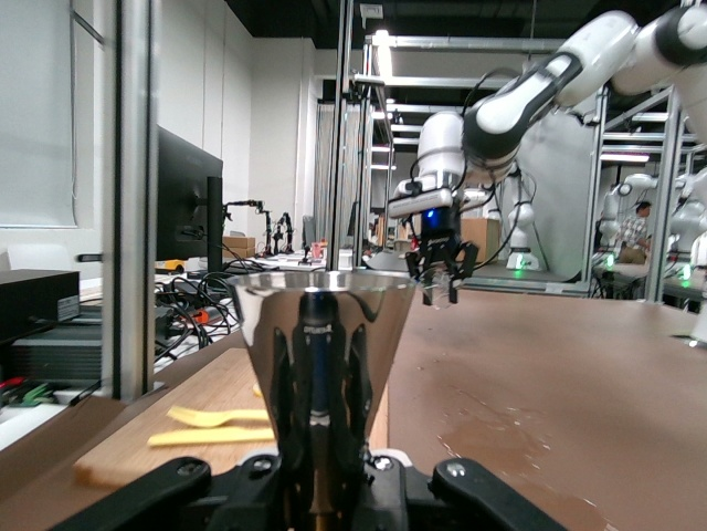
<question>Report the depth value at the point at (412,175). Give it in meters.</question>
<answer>0.745 meters</answer>
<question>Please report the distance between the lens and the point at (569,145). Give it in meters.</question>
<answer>2.468 meters</answer>
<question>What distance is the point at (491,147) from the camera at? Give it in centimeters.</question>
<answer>63.6 centimeters</answer>
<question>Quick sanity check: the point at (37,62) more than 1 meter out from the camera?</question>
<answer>yes</answer>
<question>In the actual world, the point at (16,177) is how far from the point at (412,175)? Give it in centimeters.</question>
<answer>255.3 centimeters</answer>
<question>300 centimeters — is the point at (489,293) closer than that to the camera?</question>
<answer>yes</answer>
